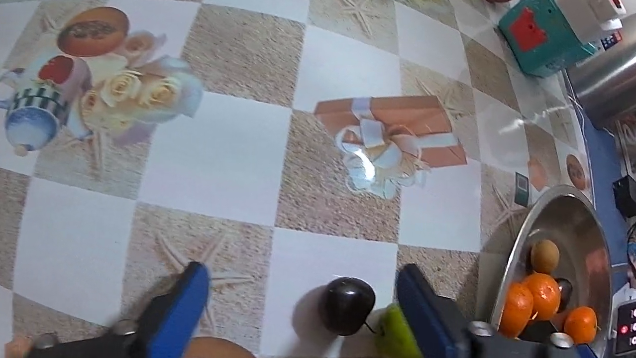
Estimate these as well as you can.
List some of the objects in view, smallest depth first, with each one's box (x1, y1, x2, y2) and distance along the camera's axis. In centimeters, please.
1. brown round fruit: [498, 282, 533, 338], 13.2 cm
2. brown round fruit: [57, 7, 129, 57], 13.8 cm
3. brown round fruit: [523, 273, 561, 320], 14.5 cm
4. brown round fruit: [530, 239, 560, 274], 16.7 cm

